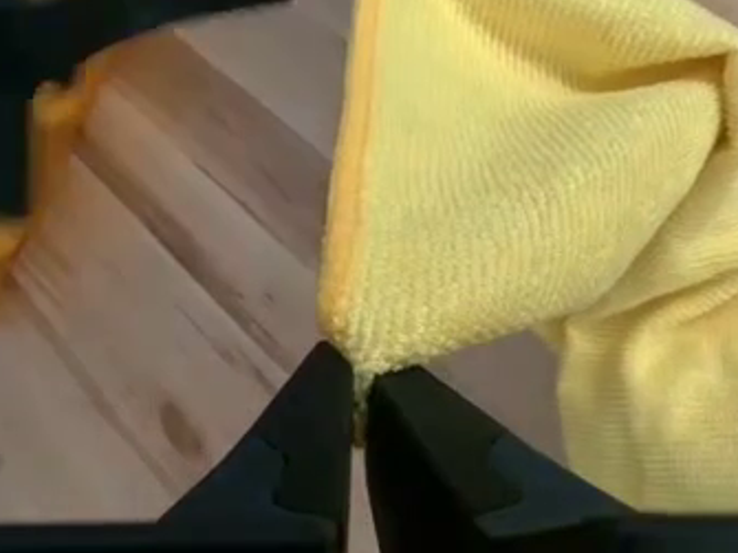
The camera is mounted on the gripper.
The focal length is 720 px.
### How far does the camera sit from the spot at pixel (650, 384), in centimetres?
Estimated at 21 centimetres.

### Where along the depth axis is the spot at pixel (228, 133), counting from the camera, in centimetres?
33 centimetres.

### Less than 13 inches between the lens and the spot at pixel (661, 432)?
Yes

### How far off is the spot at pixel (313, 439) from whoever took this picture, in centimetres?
Maybe 7 centimetres.

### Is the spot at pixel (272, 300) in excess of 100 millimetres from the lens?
Yes

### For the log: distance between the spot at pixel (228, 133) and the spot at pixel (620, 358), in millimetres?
Looks like 202 millimetres.

